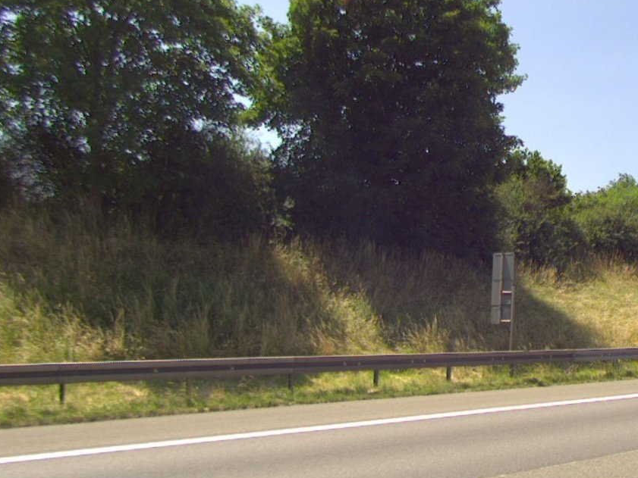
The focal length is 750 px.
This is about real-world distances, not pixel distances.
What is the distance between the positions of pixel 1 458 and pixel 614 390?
11.4 m

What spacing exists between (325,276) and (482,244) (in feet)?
27.8

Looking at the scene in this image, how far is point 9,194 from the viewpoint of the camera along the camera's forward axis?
72.8 ft

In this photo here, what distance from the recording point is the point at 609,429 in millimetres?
9477

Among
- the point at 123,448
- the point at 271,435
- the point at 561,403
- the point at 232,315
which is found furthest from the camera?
the point at 232,315

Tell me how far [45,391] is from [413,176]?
14.9m

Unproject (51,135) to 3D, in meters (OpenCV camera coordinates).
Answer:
(-7.76, -2.90, 24.52)

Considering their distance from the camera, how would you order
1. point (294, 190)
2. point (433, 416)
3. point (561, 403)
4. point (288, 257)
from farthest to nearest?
point (294, 190), point (288, 257), point (561, 403), point (433, 416)

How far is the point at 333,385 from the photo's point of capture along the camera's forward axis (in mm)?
16600

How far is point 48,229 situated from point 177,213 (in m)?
3.81

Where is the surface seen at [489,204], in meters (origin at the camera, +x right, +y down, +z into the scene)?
(6.09, -1.23, 26.48)

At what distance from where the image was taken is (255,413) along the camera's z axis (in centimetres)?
1206

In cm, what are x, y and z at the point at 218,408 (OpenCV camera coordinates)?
(-163, 271, 1266)

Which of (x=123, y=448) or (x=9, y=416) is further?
(x=9, y=416)

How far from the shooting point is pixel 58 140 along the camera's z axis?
79.9 ft

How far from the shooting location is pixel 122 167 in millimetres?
21569

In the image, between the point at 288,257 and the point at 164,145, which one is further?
the point at 288,257

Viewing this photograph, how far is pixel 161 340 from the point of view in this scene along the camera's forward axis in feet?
53.8

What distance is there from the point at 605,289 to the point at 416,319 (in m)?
13.1

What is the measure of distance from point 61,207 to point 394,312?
32.0ft

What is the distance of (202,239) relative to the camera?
23.7 metres

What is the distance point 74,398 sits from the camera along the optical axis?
1247 cm

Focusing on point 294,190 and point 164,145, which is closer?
point 164,145
